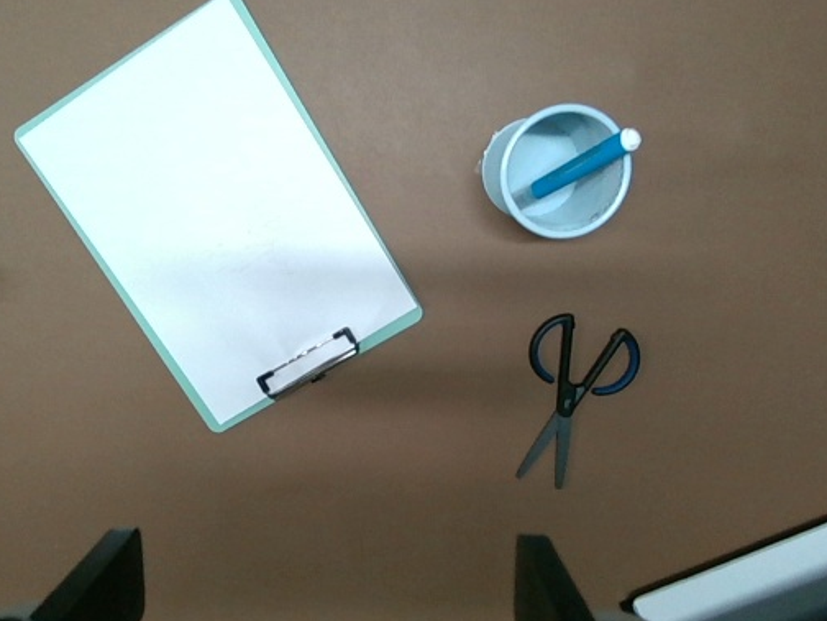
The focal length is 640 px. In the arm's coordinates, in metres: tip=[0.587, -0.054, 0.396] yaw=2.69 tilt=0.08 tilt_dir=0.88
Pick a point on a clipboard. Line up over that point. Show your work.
Clipboard: at (187, 166)
Spot straight below the gripper: (367, 301)
Offset right in the image ≈ -0.148 m
Offset up in the image ≈ 0.116 m
Image right, in the arm's axes = (cos(yaw), sin(yaw)) = (cos(2.69), sin(2.69)) = (-0.900, 0.436)
Image up, in the arm's axes = (-sin(yaw), cos(yaw)) = (-0.436, -0.900)
Move = offset right × image right + offset up × image up = -0.148 × (-0.900, 0.436) + 0.116 × (-0.436, -0.900) = (0.083, -0.169) m
Target = tip + move = (0.587, -0.054) + (0.083, -0.169) = (0.670, -0.223) m
Distance to move = √(0.083² + (-0.169)²) = 0.188 m
Lined up to begin with (within 0.02 m)? 0.188 ≥ 0.02, so no
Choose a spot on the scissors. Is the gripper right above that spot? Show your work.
Scissors: at (571, 393)
Spot straight below the gripper: (367, 301)
Offset right in the image ≈ 0.181 m
Offset up in the image ≈ -0.084 m
Image right, in the arm's axes = (cos(yaw), sin(yaw)) = (cos(2.69), sin(2.69)) = (-0.900, 0.436)
Image up, in the arm's axes = (-sin(yaw), cos(yaw)) = (-0.436, -0.900)
Move = offset right × image right + offset up × image up = 0.181 × (-0.900, 0.436) + (-0.084) × (-0.436, -0.900) = (-0.126, 0.155) m
Target = tip + move = (0.587, -0.054) + (-0.126, 0.155) = (0.461, 0.101) m
Distance to move = √((-0.126)² + 0.155²) = 0.200 m
Lined up (within 0.02 m)? 0.200 ≥ 0.02, so no
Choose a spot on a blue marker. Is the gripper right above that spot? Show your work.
Blue marker: at (625, 142)
Spot straight below the gripper: (367, 301)
Offset right in the image ≈ 0.173 m
Offset up in the image ≈ 0.123 m
Image right, in the arm's axes = (cos(yaw), sin(yaw)) = (cos(2.69), sin(2.69)) = (-0.900, 0.436)
Image up, in the arm's axes = (-sin(yaw), cos(yaw)) = (-0.436, -0.900)
Move = offset right × image right + offset up × image up = 0.173 × (-0.900, 0.436) + 0.123 × (-0.436, -0.900) = (-0.209, -0.035) m
Target = tip + move = (0.587, -0.054) + (-0.209, -0.035) = (0.378, -0.089) m
Distance to move = √((-0.209)² + (-0.035)²) = 0.212 m
Lined up (within 0.02 m)? 0.212 ≥ 0.02, so no
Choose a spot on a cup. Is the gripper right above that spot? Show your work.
Cup: at (596, 191)
Spot straight below the gripper: (367, 301)
Offset right in the image ≈ 0.175 m
Offset up in the image ≈ 0.091 m
Image right, in the arm's axes = (cos(yaw), sin(yaw)) = (cos(2.69), sin(2.69)) = (-0.900, 0.436)
Image up, in the arm's axes = (-sin(yaw), cos(yaw)) = (-0.436, -0.900)
Move = offset right × image right + offset up × image up = 0.175 × (-0.900, 0.436) + 0.091 × (-0.436, -0.900) = (-0.197, -0.006) m
Target = tip + move = (0.587, -0.054) + (-0.197, -0.006) = (0.390, -0.060) m
Distance to move = √((-0.197)² + (-0.006)²) = 0.197 m
Lined up (within 0.02 m)? 0.197 ≥ 0.02, so no
